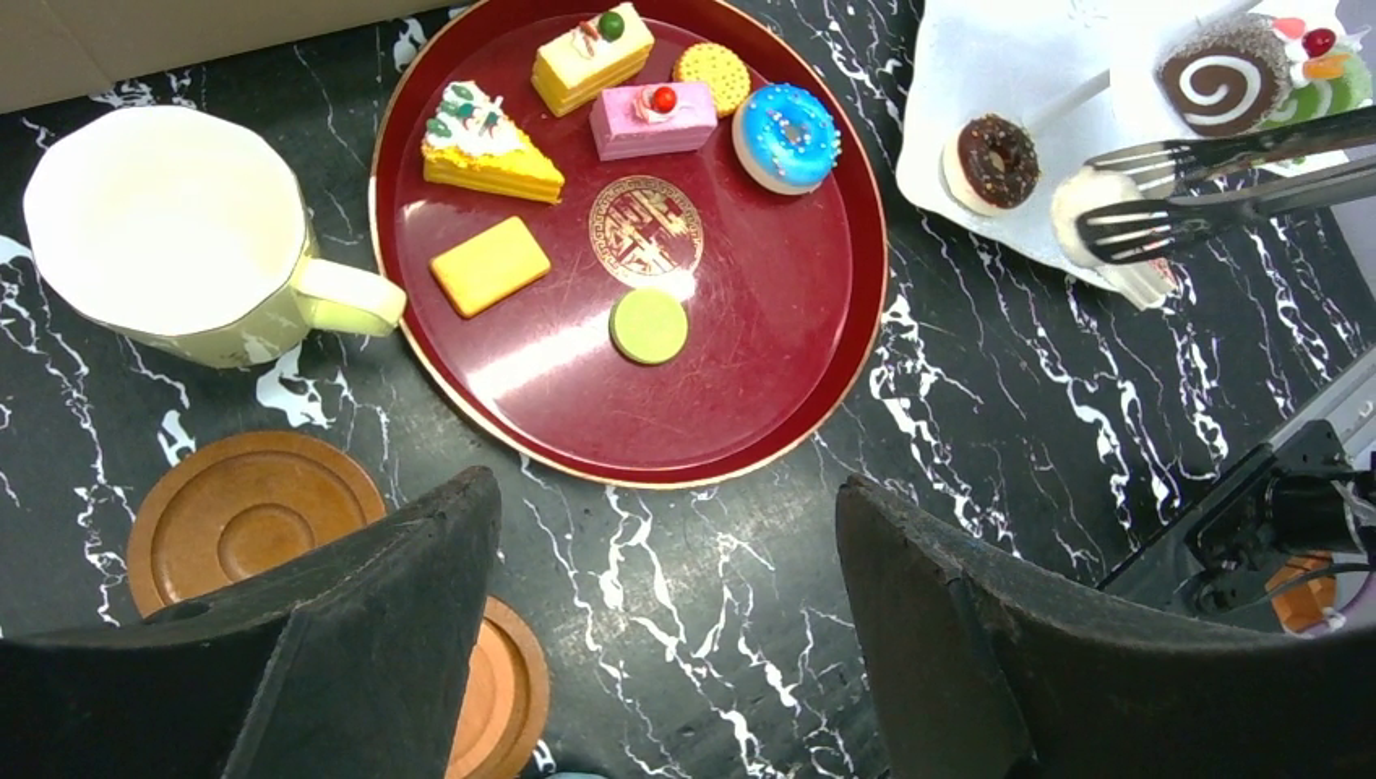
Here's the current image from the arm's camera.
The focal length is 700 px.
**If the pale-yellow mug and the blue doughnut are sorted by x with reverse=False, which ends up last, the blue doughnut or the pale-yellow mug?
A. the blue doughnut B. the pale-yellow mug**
A. the blue doughnut

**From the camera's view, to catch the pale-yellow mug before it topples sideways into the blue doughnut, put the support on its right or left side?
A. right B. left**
A. right

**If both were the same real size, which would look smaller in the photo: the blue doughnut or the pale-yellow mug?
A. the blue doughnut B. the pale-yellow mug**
A. the blue doughnut

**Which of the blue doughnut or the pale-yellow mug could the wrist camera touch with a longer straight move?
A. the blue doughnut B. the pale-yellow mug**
A. the blue doughnut

